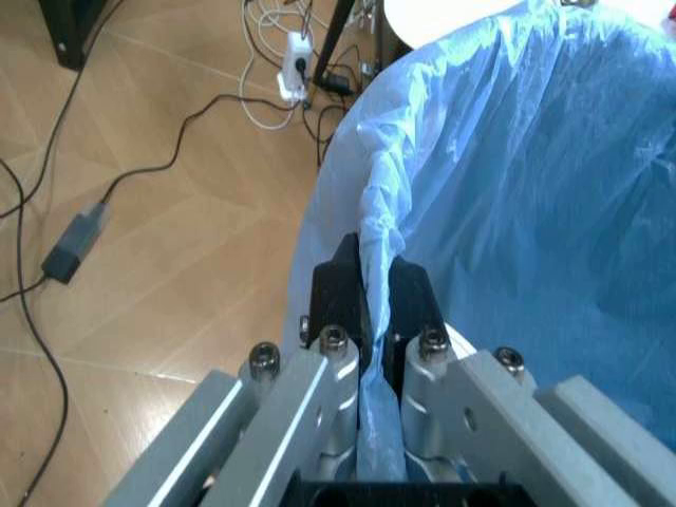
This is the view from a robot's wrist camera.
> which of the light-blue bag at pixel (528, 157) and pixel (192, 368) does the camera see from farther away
Pixel (192, 368) is more distant.
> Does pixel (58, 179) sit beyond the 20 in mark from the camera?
Yep.
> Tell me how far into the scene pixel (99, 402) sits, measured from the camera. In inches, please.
28.4 in.
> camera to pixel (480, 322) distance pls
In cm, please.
The depth is 23.0 cm.
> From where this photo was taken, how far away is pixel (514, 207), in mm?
Its depth is about 191 mm.
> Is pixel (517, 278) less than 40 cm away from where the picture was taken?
Yep.
